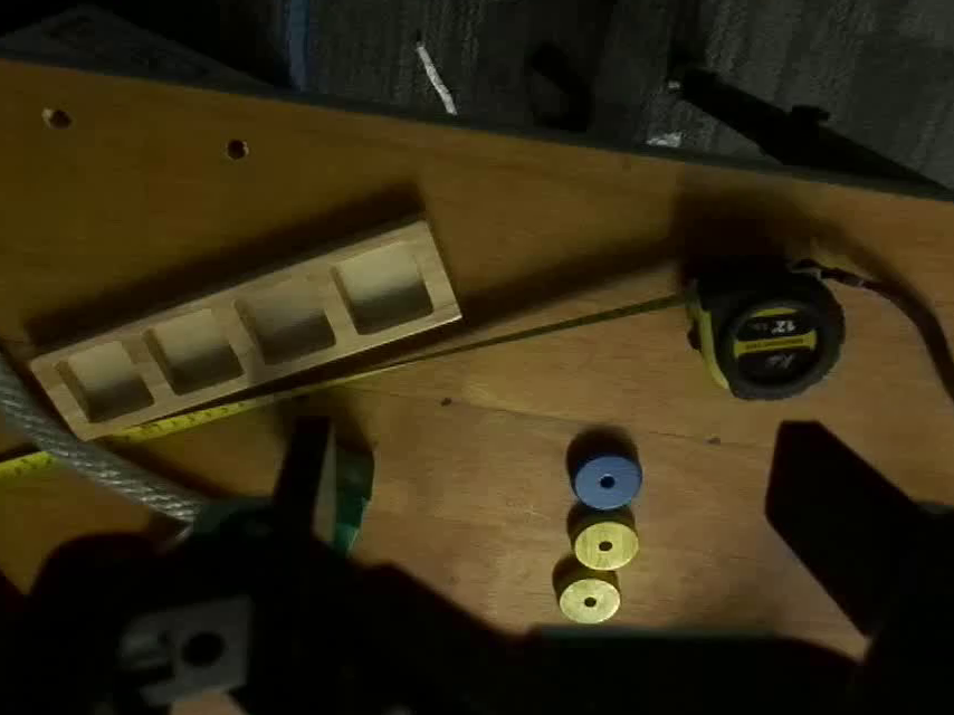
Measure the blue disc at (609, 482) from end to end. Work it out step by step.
Actual size ≈ 3.6 cm
Edges: (573, 482), (641, 482)
Apparent size = 641 − 573 = 68 px
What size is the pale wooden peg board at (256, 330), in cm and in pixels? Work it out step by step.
Actual size ≈ 21.3 cm
Edges: (52, 400), (443, 267)
Apparent size = √((443 − 52)² + (400 − 267)²) = 413 px
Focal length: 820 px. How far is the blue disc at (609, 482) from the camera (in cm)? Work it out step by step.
Distance from the camera = focal length × actual size / apparent size = 820 × 3.6 / 68 = 43.4 cm
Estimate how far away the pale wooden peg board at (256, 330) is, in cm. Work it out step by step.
Distance from the camera = focal length × actual size / apparent size = 820 × 21.3 / 413 = 42.3 cm
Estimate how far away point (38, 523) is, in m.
0.478
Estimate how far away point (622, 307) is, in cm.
39.7
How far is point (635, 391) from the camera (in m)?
0.419
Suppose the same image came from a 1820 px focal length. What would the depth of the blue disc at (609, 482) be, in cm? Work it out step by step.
Distance from the camera = focal length × actual size / apparent size = 1820 × 3.6 / 68 = 96.4 cm
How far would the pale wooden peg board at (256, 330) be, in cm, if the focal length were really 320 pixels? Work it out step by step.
Distance from the camera = focal length × actual size / apparent size = 320 × 21.3 / 413 = 16.5 cm
